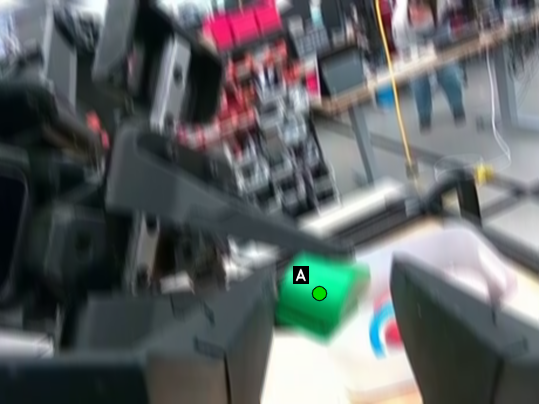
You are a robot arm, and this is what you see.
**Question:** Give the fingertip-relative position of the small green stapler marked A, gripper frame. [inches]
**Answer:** 0.2 to the left, 0.0 down and 0.4 back

